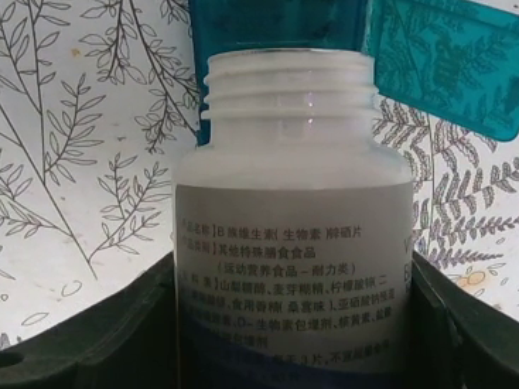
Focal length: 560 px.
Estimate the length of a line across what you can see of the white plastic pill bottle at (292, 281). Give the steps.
True size ≈ 4.6 cm
Opposite edges: (177, 281), (409, 281)
Size in the image = 409 - 177 = 232 px
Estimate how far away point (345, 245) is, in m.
0.099
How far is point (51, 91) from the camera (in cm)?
15.2
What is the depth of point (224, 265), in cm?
10.0
